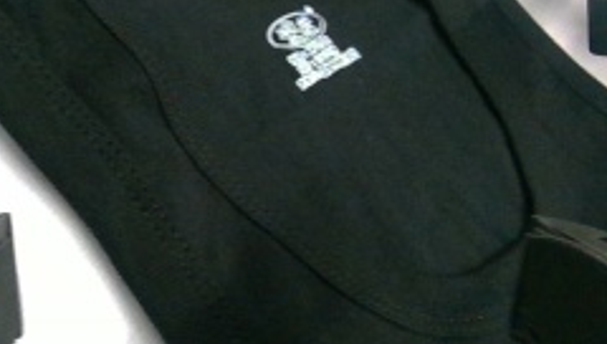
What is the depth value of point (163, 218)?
4.7 inches
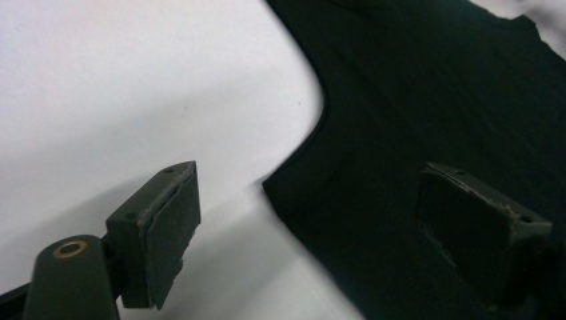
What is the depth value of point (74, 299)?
1.8 inches
